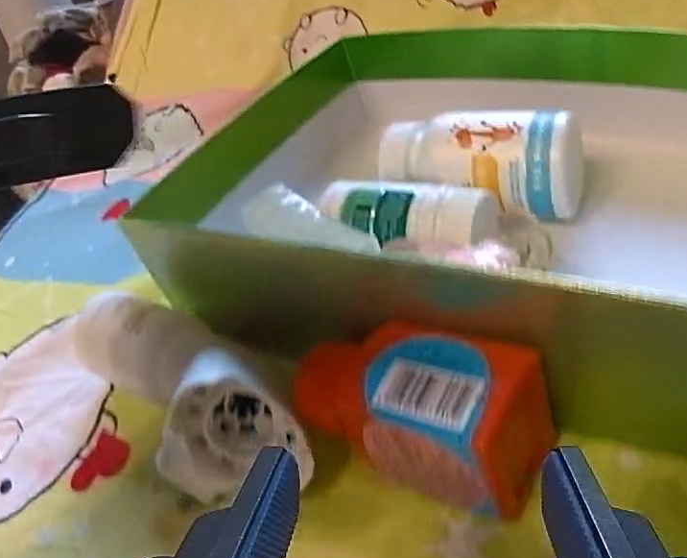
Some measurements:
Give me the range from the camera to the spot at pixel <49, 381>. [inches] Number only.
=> 12.4
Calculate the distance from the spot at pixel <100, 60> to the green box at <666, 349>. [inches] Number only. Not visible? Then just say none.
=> 28.0
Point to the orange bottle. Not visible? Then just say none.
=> <436, 409>
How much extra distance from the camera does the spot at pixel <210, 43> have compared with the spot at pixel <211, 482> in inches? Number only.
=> 12.8
